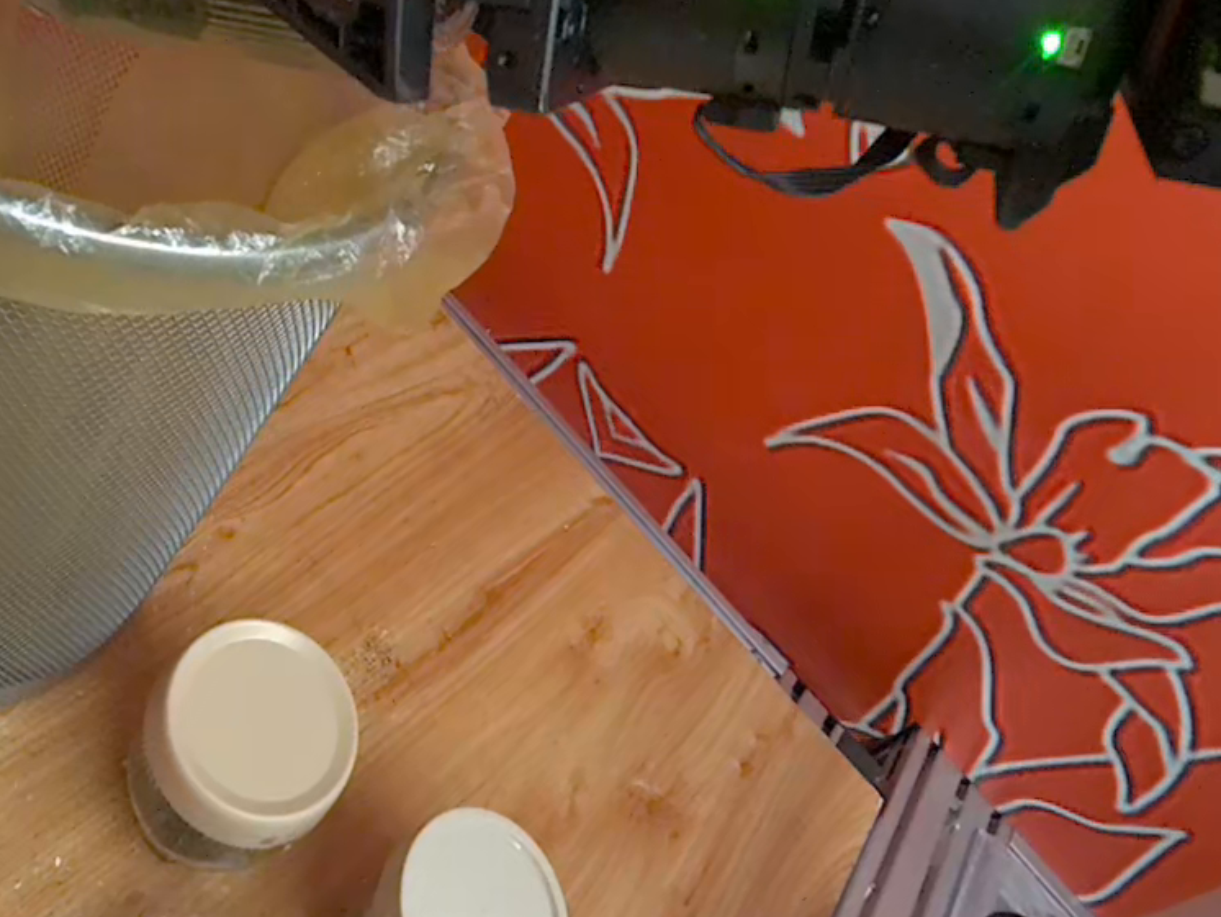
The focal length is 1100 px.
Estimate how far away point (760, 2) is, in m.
0.233
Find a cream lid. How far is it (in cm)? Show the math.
Position in the image: (249, 714)
Opposite edges: (189, 823), (318, 644)
Apparent size = √((318 − 189)² + (823 − 644)²) = 221 px
True size ≈ 8.5 cm
Distance = focal length × true size / apparent size = 1100 × 8.5 / 221 = 42.3 cm
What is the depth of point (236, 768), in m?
0.418
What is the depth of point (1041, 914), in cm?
74.0
